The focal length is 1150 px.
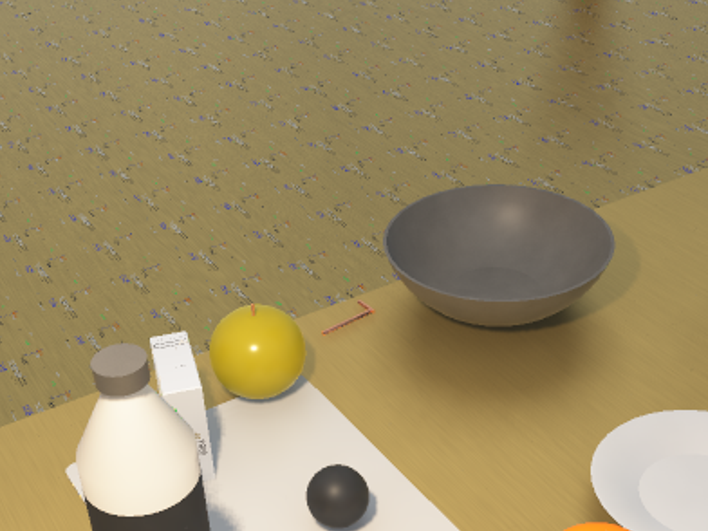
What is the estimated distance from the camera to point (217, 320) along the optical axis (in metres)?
2.164

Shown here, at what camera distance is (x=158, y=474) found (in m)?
0.612

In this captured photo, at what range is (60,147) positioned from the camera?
2833 mm

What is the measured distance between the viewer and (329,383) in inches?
35.98

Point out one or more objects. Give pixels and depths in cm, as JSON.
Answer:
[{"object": "ball", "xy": [336, 495], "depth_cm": 74.9}, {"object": "box", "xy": [183, 391], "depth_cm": 77.3}]

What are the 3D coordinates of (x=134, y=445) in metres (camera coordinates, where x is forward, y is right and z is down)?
(0.607, -0.117, 0.096)

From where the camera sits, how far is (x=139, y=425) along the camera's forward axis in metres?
0.608

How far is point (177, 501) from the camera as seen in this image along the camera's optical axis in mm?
627

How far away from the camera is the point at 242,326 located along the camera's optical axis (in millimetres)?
866

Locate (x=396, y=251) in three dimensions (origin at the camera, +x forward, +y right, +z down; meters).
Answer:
(1.003, 0.036, -0.011)

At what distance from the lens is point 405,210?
103.0cm
